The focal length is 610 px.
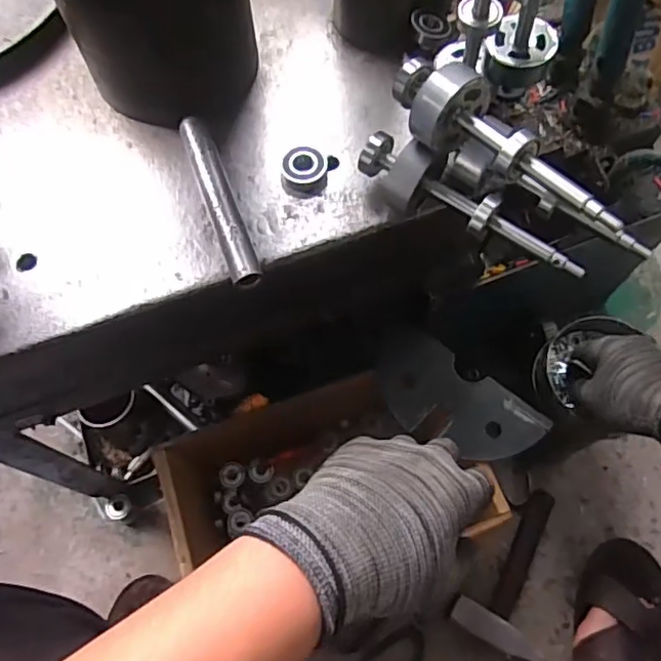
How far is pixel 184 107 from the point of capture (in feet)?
1.438

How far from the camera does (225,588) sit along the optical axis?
0.270 meters

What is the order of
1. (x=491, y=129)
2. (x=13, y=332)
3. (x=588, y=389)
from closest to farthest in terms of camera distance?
1. (x=491, y=129)
2. (x=13, y=332)
3. (x=588, y=389)

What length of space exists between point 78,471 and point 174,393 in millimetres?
192

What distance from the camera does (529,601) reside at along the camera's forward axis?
2.427 ft

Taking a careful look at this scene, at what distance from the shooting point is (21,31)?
479 mm

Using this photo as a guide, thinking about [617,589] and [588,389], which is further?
[617,589]

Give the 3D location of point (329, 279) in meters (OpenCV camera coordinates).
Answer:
(-0.001, -0.044, 0.514)

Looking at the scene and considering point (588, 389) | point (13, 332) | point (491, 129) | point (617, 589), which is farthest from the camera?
point (617, 589)

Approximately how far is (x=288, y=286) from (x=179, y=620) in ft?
0.986

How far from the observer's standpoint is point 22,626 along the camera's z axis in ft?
1.075

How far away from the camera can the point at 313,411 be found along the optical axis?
0.780 meters

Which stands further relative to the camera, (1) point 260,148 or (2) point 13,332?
(1) point 260,148

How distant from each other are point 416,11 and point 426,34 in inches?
0.78

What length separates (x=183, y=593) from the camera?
10.82 inches

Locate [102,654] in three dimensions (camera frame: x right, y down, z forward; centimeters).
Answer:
(-9.5, 13.5, 25.9)

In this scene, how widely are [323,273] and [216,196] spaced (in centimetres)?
12.4

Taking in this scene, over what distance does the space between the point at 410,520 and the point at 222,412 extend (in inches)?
19.88

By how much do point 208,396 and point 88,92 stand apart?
0.410 m

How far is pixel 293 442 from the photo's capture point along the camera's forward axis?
78.1 cm

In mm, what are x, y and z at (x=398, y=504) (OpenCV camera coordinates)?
(36, 92, 324)

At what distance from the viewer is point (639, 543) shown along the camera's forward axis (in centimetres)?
76.8

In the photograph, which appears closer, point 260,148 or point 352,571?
point 352,571
